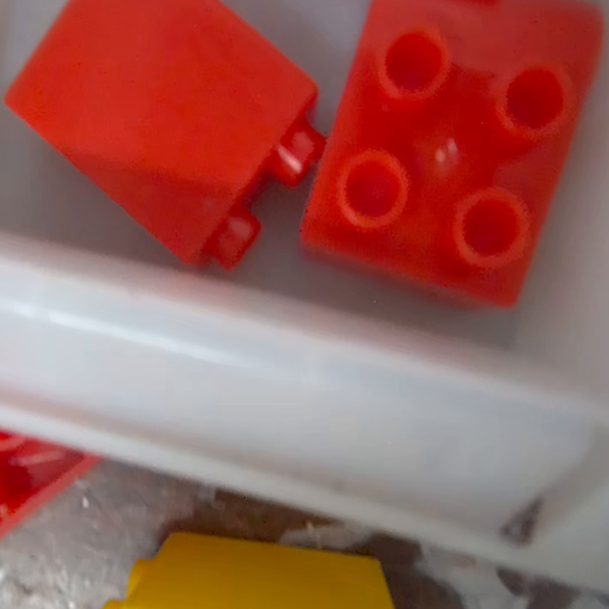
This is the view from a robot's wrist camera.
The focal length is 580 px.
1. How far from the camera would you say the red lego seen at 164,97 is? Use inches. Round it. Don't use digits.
Three inches.
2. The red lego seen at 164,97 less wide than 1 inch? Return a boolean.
False
